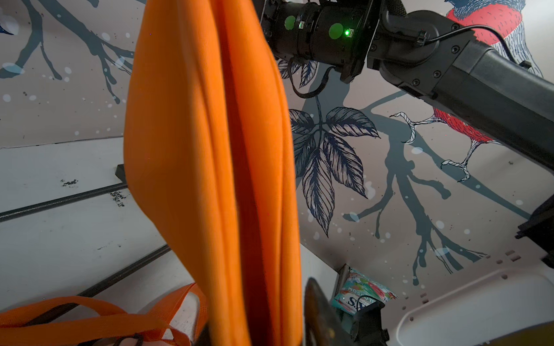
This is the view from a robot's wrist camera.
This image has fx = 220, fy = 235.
How far would I have to move to get from the spot at (527, 154) to the spot at (28, 304) in a straight line in mm? Tell me briefly.
Answer: About 547 millimeters apart.
How far would I have to move to get from the spot at (311, 289) to the spot at (329, 151) in a straight line in mm? Tell me briefly.
Answer: About 524 millimeters apart.
How far would I have to move to get from the spot at (42, 325) to the spot at (110, 186) in a straight line in mm? Tell me briefly.
Answer: About 294 millimeters apart.
